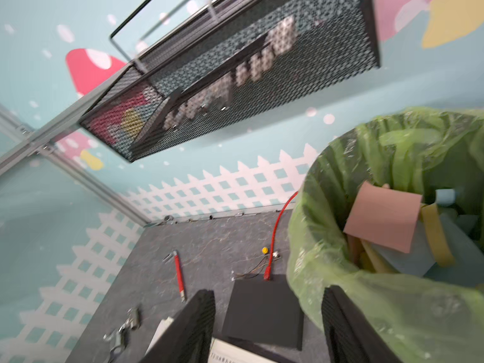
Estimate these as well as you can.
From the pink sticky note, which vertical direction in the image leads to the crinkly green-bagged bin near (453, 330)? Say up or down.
down

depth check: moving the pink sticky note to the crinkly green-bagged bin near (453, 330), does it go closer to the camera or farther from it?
closer

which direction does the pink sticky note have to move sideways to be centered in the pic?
left

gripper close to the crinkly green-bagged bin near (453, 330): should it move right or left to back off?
left

